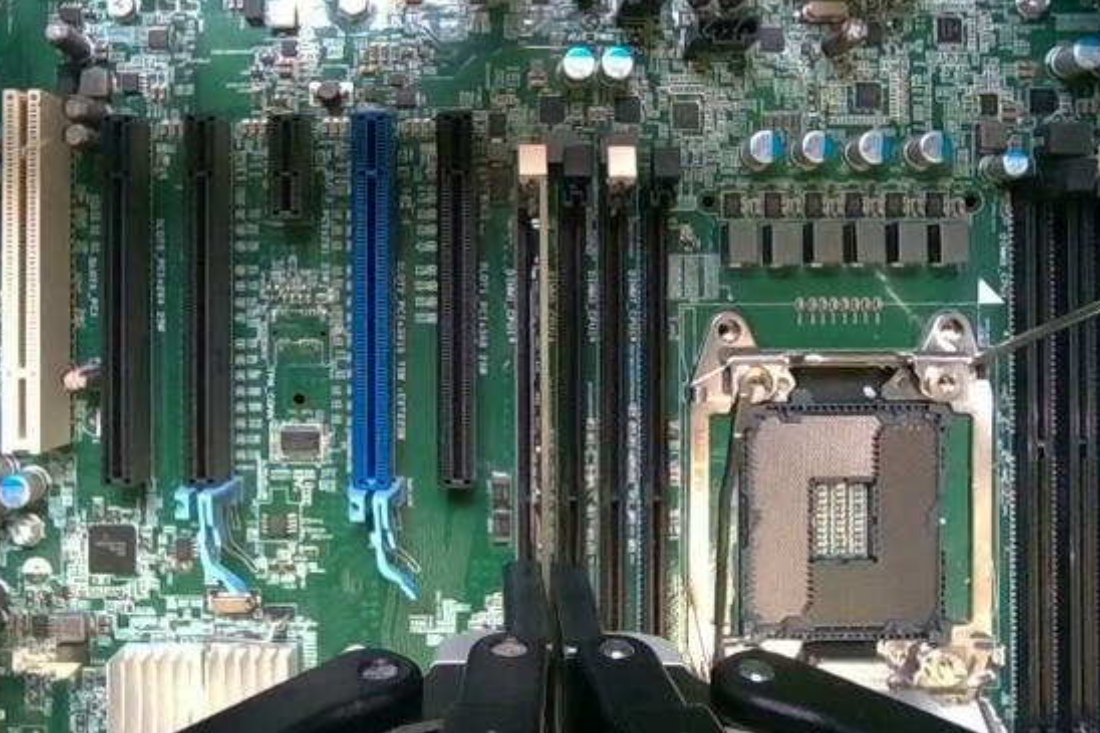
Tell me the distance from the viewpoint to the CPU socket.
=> 0.196 meters.
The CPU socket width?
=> 0.049 meters.
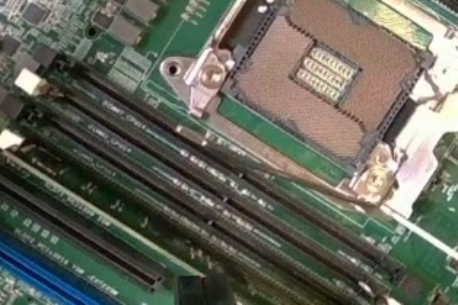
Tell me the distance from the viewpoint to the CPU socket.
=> 0.208 meters.
